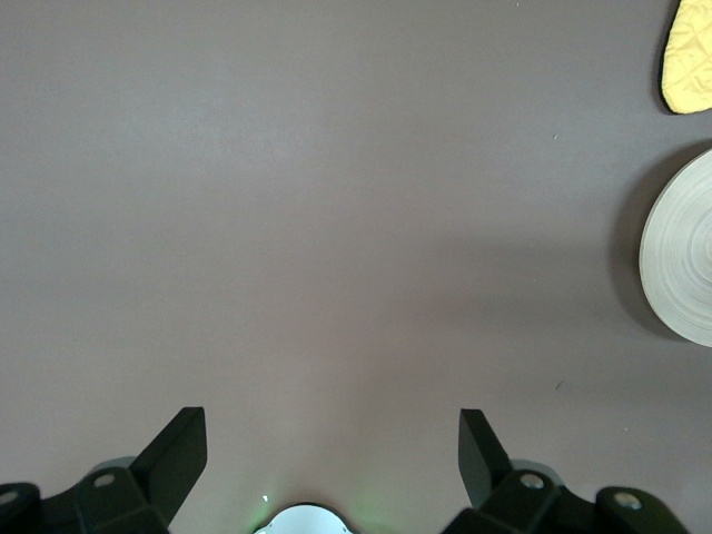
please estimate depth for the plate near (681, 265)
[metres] 0.616 m.
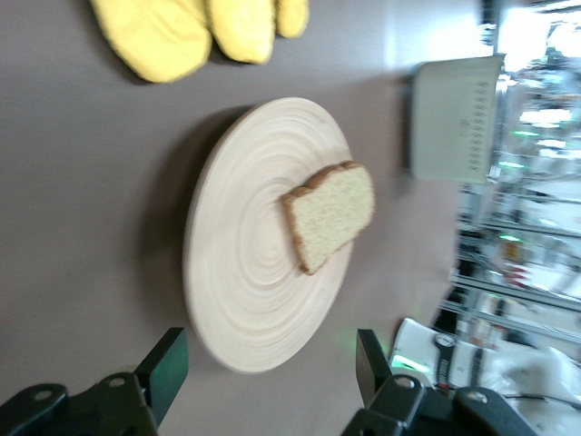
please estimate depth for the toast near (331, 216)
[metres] 0.455 m.
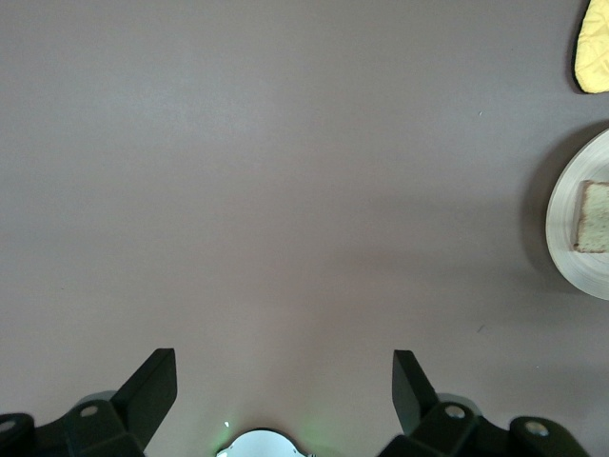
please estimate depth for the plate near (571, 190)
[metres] 0.586 m.
